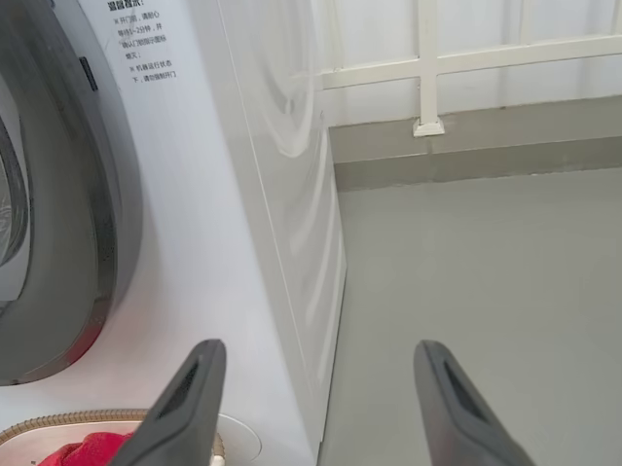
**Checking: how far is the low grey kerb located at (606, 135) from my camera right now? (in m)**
Relative to the camera, the low grey kerb located at (606, 135) sits at a depth of 1.167 meters.

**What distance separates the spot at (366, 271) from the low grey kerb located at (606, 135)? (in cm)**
distance from the spot at (366, 271) to the low grey kerb located at (606, 135) is roughly 67.8 centimeters

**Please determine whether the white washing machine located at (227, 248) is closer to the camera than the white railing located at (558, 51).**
Yep

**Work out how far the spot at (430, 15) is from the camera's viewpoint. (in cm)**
The spot at (430, 15) appears at a camera distance of 121.1 centimeters.

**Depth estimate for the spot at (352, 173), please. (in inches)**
The camera is separated from the spot at (352, 173) by 51.5 inches.

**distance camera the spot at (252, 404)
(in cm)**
The spot at (252, 404) appears at a camera distance of 50.2 centimeters.

